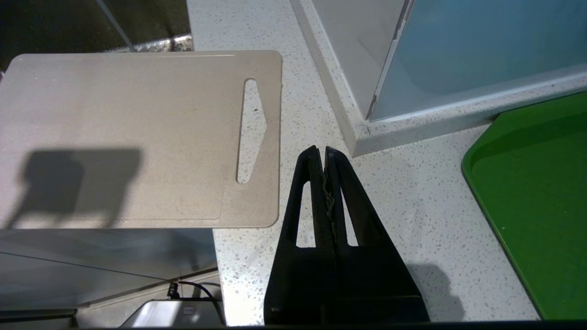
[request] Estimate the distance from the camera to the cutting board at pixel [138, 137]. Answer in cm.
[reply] 35.9 cm
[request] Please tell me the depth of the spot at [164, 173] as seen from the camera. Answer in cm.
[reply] 33.9 cm
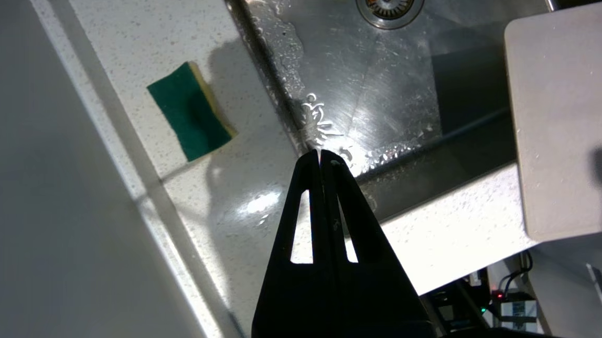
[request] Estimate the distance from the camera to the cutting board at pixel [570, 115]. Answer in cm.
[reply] 38.8 cm
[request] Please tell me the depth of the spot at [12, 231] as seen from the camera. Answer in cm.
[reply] 26.0 cm
